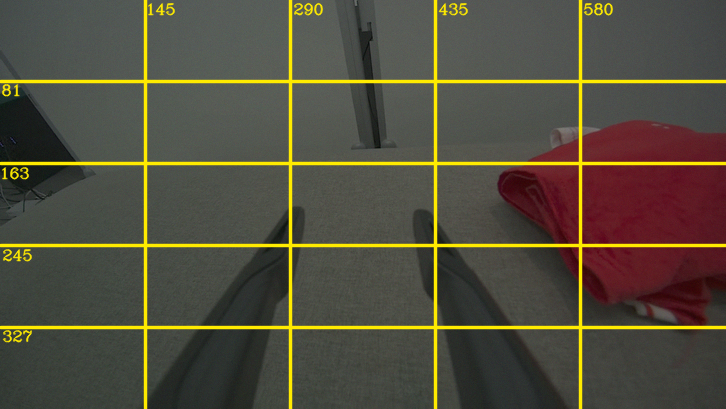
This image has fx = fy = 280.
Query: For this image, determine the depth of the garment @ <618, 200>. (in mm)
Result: Around 163 millimeters.
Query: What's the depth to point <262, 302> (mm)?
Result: Around 70 millimeters.
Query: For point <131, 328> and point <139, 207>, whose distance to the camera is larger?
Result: Point <139, 207>.
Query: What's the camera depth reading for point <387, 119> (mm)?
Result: Around 677 millimeters.
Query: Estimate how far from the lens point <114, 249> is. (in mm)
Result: Around 283 millimeters.
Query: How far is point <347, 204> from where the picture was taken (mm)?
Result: Around 287 millimeters.
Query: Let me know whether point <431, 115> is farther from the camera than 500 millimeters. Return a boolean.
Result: True
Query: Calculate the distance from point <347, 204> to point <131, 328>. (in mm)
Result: Around 203 millimeters.
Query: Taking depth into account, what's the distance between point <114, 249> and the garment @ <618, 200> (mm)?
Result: Around 435 millimeters.
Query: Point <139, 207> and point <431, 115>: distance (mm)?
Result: Around 581 millimeters.
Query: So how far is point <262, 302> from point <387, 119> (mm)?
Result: Around 653 millimeters.
